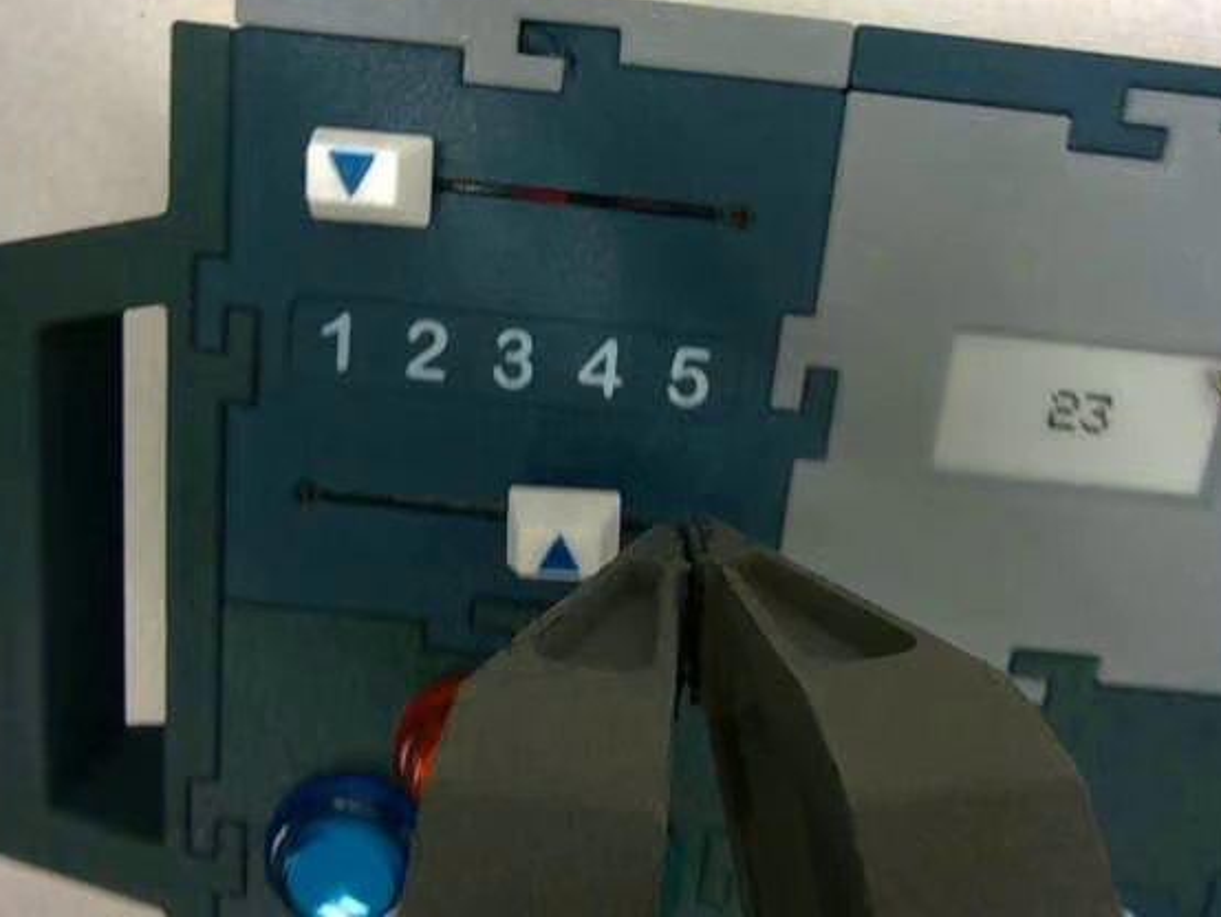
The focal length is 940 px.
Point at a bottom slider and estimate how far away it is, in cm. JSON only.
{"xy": [565, 534], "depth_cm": 16.0}
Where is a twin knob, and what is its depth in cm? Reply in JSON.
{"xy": [369, 179], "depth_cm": 14.0}
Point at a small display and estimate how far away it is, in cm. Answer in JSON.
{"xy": [1081, 413], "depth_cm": 16.4}
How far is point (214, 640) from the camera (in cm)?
17.2
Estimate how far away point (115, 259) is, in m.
0.158
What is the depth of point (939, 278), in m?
0.159
